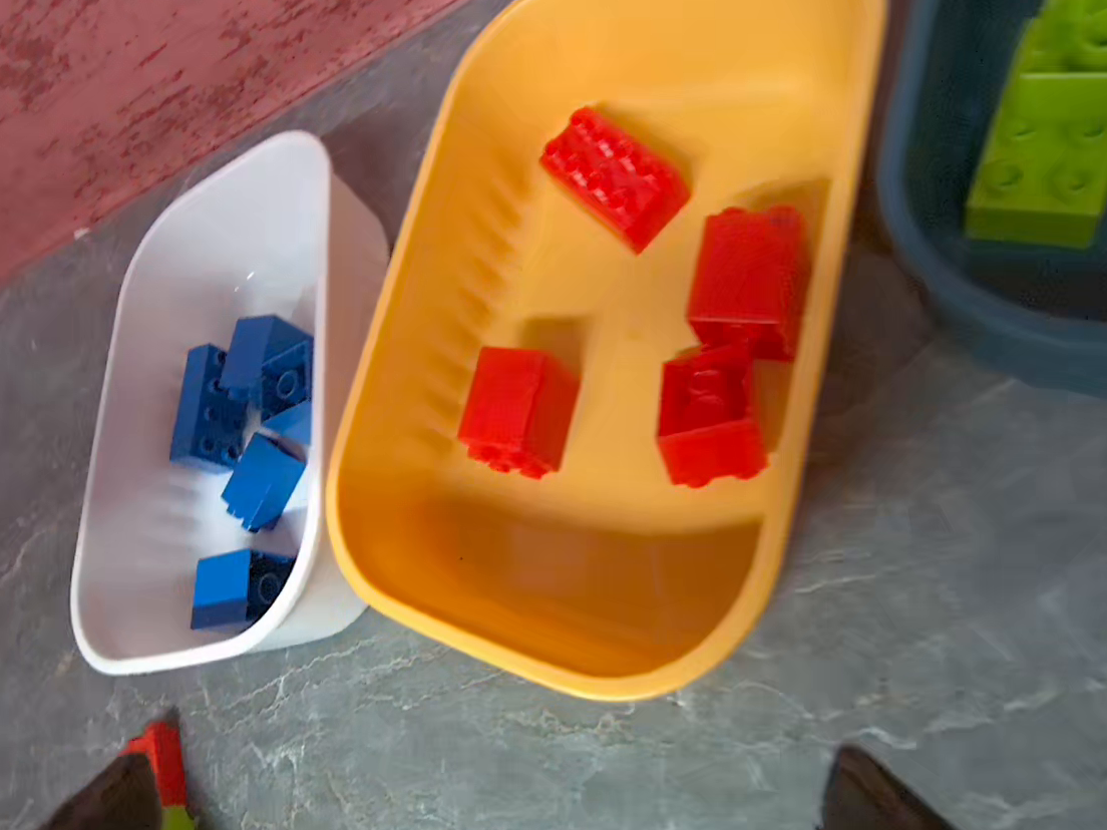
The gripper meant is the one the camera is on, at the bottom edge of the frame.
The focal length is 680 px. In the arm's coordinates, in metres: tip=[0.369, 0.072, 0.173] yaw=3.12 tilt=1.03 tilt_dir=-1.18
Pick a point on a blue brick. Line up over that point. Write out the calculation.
Blue brick: at (206, 438)
Going straight down, the gripper lands at: (743, 766)
Offset right in the image: about -0.253 m
Offset up in the image: about 0.152 m
Image right, in the arm's axes = (cos(yaw), sin(yaw)) = (cos(3.12), sin(3.12)) = (-1.000, 0.022)
Image up, in the arm's axes = (-sin(yaw), cos(yaw)) = (-0.022, -1.000)
Move = offset right * image right + offset up * image up = -0.253 * (-1.000, 0.022) + 0.152 * (-0.022, -1.000) = (0.250, -0.158) m
Goal = tip + move = (0.369, 0.072) + (0.250, -0.158) = (0.619, -0.086) m
Length of the move = sqrt(0.250^2 + (-0.158)^2) = 0.296 m
Already lined up (within 0.02 m)? 0.296 >= 0.02, so no
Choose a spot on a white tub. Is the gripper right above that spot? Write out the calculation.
White tub: at (266, 242)
Going straight down, the gripper lands at: (743, 766)
Offset right in the image: about -0.231 m
Offset up in the image: about 0.270 m
Image right, in the arm's axes = (cos(yaw), sin(yaw)) = (cos(3.12), sin(3.12)) = (-1.000, 0.022)
Image up, in the arm's axes = (-sin(yaw), cos(yaw)) = (-0.022, -1.000)
Move = offset right * image right + offset up * image up = -0.231 * (-1.000, 0.022) + 0.270 * (-0.022, -1.000) = (0.225, -0.275) m
Goal = tip + move = (0.369, 0.072) + (0.225, -0.275) = (0.594, -0.203) m
Length of the move = sqrt(0.225^2 + (-0.275)^2) = 0.355 m
Lined up (within 0.02 m)? 0.355 >= 0.02, so no
